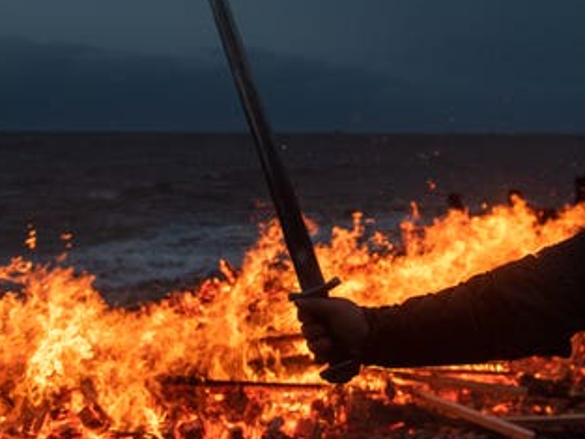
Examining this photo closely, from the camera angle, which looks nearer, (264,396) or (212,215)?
(264,396)

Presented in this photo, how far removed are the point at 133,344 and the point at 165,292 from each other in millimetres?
13557

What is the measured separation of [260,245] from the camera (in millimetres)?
30120

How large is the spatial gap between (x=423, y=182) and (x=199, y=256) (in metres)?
49.6

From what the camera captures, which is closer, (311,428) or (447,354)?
(447,354)

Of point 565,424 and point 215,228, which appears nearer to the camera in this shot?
point 565,424

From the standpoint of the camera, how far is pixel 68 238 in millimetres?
34023

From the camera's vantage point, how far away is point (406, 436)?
761cm

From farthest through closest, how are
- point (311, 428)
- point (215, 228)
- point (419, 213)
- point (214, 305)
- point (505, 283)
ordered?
point (419, 213) → point (215, 228) → point (214, 305) → point (311, 428) → point (505, 283)

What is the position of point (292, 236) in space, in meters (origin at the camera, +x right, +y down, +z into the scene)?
(0.00, 0.06, 2.64)

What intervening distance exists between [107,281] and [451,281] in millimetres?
14965

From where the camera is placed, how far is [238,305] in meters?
10.1

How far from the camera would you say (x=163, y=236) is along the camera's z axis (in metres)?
34.6

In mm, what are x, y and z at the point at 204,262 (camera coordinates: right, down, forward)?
(-3319, 1600, 27932)

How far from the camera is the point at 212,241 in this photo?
33.2 metres

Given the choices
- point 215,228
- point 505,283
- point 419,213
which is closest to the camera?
point 505,283

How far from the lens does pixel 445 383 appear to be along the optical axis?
8.55m

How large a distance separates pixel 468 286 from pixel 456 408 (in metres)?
5.70

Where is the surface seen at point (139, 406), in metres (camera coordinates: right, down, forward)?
(-1.60, 1.95, 7.90)

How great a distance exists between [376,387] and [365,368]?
25cm

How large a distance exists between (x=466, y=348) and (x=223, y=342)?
6833 millimetres

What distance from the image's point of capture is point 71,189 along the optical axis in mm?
56985

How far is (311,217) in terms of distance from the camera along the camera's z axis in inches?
1743
